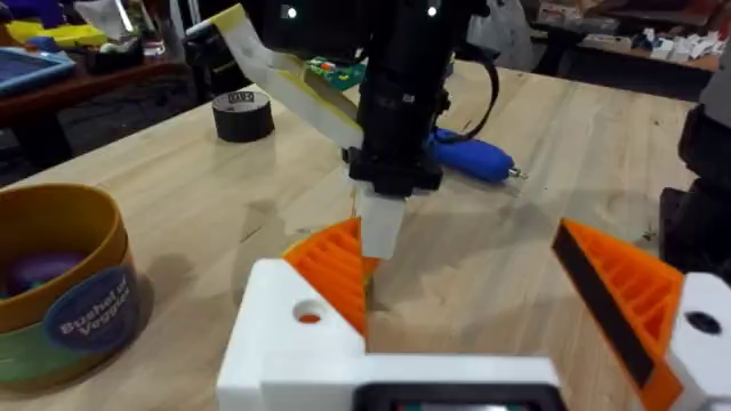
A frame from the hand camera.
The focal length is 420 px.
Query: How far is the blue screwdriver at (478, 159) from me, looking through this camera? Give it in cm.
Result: It's 52.3 cm away.
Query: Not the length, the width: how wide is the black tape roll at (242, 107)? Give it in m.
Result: The black tape roll at (242, 107): about 0.081 m.
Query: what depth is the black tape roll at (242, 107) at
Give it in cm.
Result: Looks like 61.3 cm.
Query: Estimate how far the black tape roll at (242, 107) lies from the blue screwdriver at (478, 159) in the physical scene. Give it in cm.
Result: Approximately 34.5 cm.
